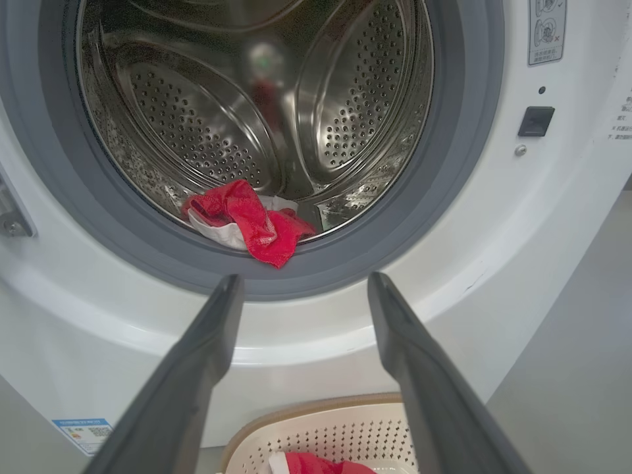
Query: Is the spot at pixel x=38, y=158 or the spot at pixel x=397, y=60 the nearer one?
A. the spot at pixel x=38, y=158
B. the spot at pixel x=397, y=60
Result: A
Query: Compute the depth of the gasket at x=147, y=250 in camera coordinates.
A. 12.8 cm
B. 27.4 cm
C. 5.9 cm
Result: B
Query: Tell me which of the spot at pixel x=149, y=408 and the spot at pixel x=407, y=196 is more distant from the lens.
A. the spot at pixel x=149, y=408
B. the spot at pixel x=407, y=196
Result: B
